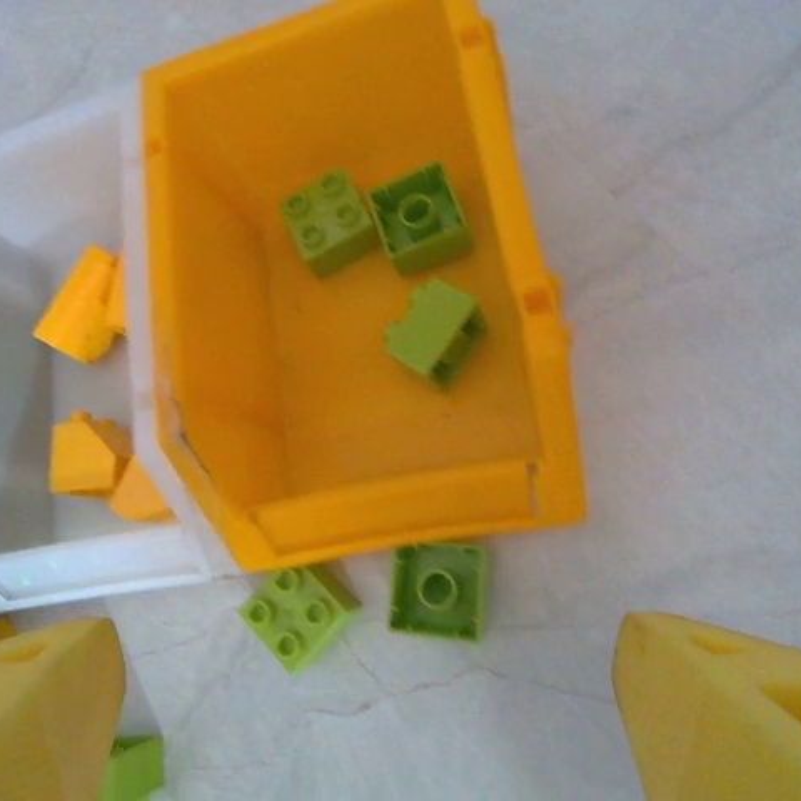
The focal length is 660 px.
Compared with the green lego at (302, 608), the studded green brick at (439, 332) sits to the right in the photo.
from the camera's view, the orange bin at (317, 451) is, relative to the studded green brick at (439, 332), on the left.
